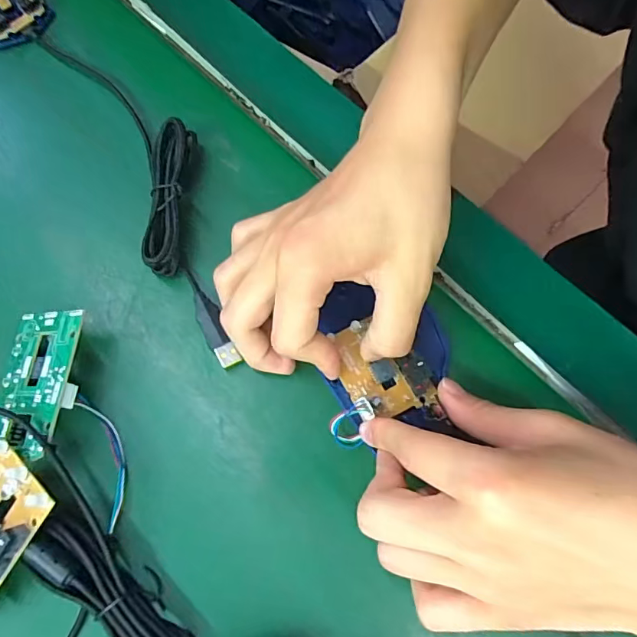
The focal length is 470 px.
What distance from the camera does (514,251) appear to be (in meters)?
0.29

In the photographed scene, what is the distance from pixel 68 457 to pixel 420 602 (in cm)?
18.7

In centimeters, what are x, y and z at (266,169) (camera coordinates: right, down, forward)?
(-3.5, -9.9, 31.1)

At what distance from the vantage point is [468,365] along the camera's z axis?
0.895 ft

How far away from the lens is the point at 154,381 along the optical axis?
0.892ft

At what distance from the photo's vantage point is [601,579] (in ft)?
0.55

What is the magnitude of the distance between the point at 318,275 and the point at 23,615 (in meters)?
0.22

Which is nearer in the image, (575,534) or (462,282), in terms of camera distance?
(575,534)

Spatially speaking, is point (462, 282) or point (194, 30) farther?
point (194, 30)

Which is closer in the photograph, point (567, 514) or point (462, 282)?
point (567, 514)

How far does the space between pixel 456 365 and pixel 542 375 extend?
0.165ft

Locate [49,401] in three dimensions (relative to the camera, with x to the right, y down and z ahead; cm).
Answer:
(-13.5, 4.2, 23.4)

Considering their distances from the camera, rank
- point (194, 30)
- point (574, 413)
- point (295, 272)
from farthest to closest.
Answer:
point (194, 30) > point (574, 413) > point (295, 272)

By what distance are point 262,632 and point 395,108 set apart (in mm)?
262

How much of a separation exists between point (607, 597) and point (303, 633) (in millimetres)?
138

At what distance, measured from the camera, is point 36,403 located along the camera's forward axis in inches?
9.32

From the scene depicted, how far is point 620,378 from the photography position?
0.27 meters

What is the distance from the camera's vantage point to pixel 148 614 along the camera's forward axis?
0.719ft

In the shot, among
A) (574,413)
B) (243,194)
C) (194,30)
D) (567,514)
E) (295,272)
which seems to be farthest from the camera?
(194,30)

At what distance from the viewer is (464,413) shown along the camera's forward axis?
0.766 ft

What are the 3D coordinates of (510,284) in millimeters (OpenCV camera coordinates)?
(118, -21, 287)

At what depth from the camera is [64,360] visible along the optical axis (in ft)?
0.79

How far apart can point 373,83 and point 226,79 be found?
17.7 cm
